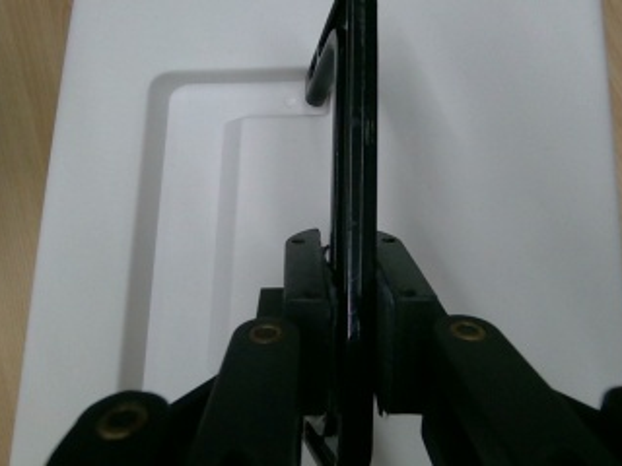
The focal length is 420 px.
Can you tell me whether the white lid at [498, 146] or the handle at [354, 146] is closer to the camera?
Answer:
Of the white lid at [498, 146] and the handle at [354, 146], the lower depth value goes to the handle.
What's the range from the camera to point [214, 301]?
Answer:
Point [214, 301] has a depth from the camera of 180 mm.
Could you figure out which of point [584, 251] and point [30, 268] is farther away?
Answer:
Out of point [584, 251] and point [30, 268], the one further from the camera is point [30, 268].
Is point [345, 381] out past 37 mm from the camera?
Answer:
yes
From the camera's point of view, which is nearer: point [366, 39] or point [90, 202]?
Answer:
Between point [366, 39] and point [90, 202], the one more in the foreground is point [366, 39].
